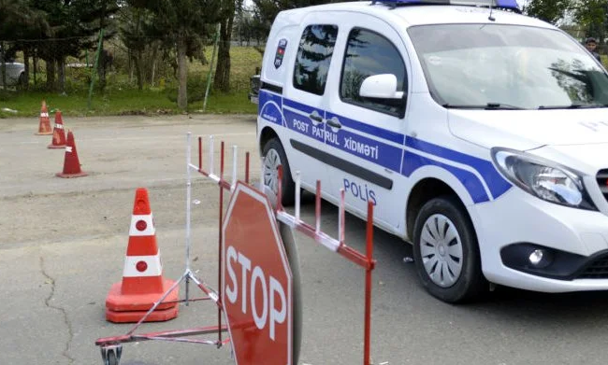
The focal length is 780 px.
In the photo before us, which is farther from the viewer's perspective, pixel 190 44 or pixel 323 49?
pixel 190 44

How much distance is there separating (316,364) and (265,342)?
4.53 ft

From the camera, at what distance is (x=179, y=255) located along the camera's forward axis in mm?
6535

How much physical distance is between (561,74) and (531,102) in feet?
1.95

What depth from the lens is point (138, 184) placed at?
31.7ft

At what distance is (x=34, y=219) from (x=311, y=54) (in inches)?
126

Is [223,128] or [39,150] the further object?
[223,128]

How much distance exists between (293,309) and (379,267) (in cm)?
348

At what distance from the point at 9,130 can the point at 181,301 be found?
501 inches

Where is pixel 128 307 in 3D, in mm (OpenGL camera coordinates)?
(-1104, -791, -4952)

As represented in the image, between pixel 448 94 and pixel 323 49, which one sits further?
pixel 323 49

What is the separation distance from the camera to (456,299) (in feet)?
16.7

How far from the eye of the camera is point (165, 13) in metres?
20.7

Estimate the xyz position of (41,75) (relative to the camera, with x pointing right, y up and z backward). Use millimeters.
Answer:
(-8610, 3532, -26049)

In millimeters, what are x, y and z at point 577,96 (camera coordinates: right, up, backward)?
(2065, 650, -5796)

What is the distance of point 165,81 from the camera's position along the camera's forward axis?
30457mm

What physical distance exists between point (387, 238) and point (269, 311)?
422 cm

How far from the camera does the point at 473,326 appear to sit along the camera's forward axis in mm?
4804

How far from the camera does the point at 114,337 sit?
432 centimetres

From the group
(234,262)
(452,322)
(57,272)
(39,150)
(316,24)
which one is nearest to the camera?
(234,262)

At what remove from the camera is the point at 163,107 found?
2170cm

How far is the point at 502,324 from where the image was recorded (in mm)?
4835

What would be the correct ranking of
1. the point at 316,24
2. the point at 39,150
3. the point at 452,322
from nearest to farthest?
the point at 452,322 < the point at 316,24 < the point at 39,150
